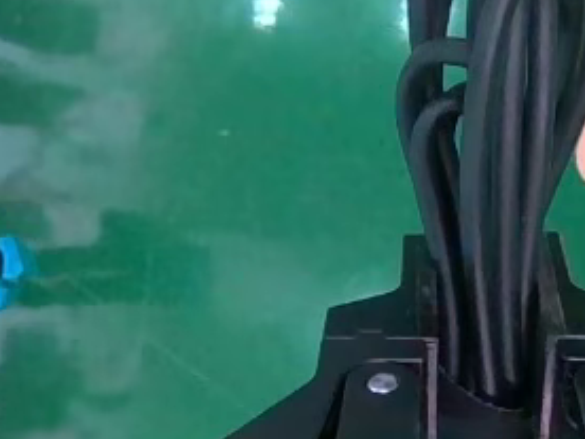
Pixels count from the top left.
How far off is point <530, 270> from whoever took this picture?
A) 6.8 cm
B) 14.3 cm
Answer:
B
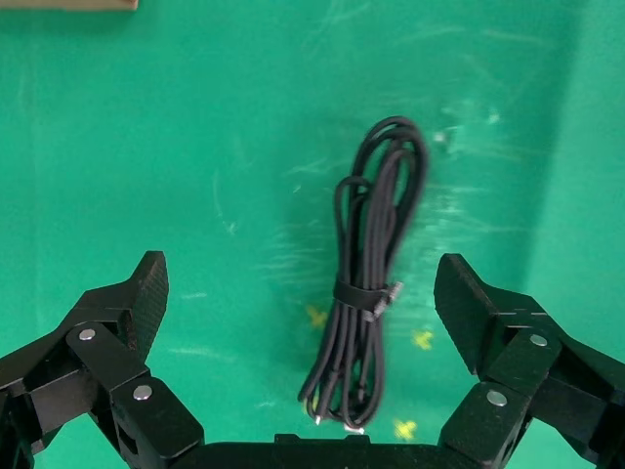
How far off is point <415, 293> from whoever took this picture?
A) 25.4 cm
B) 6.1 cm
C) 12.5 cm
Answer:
A
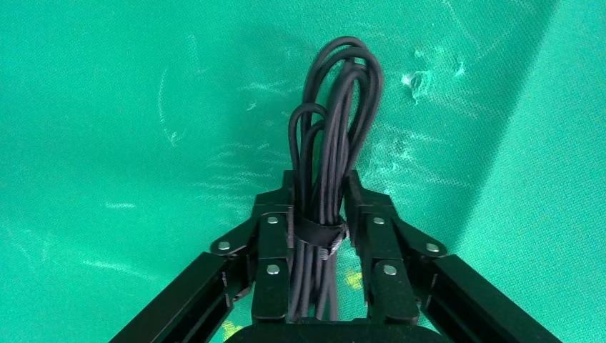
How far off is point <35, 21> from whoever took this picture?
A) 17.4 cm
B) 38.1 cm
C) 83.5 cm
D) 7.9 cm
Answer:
A
